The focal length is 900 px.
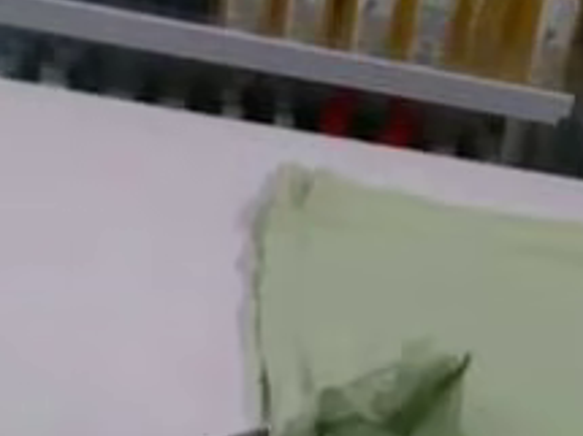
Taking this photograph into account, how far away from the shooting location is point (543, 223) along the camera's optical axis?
0.510m

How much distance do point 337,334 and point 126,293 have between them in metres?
0.091

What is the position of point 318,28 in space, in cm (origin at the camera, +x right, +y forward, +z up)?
(3.4, 103.2, 21.7)

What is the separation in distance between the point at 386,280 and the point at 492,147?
86.2cm

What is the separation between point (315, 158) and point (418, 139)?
2.192ft

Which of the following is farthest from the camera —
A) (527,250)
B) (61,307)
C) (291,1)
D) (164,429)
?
(291,1)

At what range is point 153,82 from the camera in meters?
1.236

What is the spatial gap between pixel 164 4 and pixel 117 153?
556mm

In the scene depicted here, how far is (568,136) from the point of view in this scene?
3.459 ft

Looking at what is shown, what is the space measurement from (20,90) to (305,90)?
67.4cm

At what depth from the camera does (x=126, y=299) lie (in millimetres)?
388

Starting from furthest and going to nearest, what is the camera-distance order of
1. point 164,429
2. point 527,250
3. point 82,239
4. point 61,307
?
point 527,250 > point 82,239 > point 61,307 > point 164,429

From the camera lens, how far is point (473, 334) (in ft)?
1.323

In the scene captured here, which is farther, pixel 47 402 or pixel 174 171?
pixel 174 171

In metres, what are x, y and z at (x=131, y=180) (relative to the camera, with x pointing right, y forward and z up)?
(-0.083, 0.489, 0.020)

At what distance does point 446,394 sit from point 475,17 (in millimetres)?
797

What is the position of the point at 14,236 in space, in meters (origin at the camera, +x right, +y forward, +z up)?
(-0.122, 0.419, -0.009)

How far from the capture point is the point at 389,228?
1.576ft

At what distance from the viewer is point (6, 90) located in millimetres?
569

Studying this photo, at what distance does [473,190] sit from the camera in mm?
553

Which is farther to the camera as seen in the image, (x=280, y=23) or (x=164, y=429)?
(x=280, y=23)

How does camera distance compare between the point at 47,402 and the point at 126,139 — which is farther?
the point at 126,139

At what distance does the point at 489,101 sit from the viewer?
41.04 inches
